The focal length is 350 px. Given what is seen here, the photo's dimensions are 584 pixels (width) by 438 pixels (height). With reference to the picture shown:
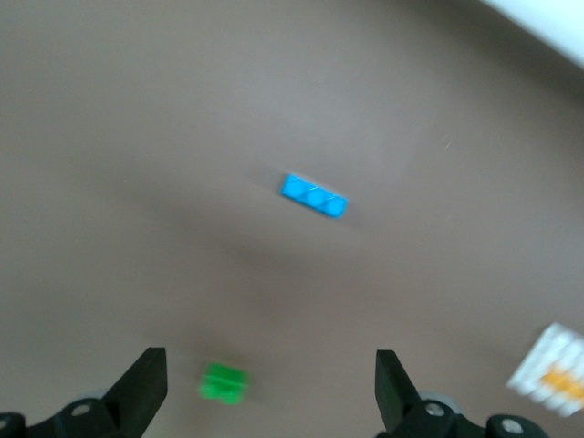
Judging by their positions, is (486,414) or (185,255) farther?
(486,414)

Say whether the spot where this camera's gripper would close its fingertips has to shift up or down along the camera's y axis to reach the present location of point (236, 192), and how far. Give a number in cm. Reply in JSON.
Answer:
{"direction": "up", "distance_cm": 10.9}

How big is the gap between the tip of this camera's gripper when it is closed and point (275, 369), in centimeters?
49.1

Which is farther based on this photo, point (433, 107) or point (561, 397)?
point (561, 397)

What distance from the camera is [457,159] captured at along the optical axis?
559 millimetres

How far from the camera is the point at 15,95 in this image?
510 mm

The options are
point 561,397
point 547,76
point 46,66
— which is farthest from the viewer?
point 561,397

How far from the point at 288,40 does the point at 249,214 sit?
266 millimetres

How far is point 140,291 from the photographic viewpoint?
57.7 centimetres

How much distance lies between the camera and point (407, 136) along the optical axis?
548mm

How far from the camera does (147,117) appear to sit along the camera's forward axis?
52.5 centimetres

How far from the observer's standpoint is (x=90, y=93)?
515 millimetres

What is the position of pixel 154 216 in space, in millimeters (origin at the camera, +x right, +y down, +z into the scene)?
(-220, -10, 555)

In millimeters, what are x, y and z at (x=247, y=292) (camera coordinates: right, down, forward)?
(-78, 115, 586)

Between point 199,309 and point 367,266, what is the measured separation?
288 mm

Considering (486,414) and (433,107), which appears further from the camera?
(486,414)

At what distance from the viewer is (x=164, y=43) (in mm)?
507

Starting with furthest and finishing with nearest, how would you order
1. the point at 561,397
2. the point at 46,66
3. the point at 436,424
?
the point at 561,397 > the point at 46,66 > the point at 436,424

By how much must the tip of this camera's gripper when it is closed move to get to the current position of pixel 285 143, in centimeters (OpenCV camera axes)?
(-0.4, -18.4, 37.8)

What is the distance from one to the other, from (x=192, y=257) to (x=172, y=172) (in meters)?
0.14

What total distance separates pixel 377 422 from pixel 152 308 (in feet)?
1.48

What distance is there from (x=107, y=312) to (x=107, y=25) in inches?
17.32

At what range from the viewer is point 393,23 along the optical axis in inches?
20.28

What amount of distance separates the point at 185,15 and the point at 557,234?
68.3 cm

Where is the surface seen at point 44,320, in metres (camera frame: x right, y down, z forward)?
(-0.414, 0.161, 0.578)

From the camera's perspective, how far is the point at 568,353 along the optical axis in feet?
2.02

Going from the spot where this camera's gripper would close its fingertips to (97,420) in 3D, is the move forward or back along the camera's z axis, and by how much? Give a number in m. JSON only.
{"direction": "back", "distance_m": 0.063}
